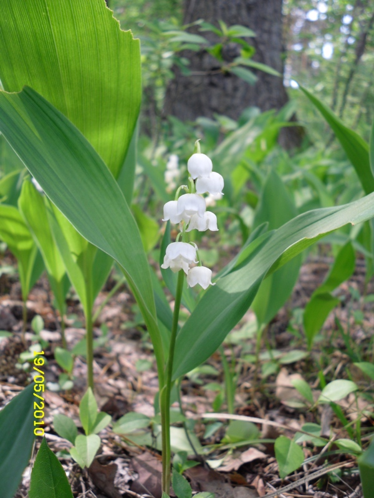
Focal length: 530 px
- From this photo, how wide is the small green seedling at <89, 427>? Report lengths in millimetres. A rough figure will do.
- 28 millimeters.
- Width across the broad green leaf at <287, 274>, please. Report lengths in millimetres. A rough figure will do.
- 44 millimeters.
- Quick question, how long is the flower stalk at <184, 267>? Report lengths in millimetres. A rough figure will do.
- 166 millimeters.
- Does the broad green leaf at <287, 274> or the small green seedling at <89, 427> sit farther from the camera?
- The broad green leaf.
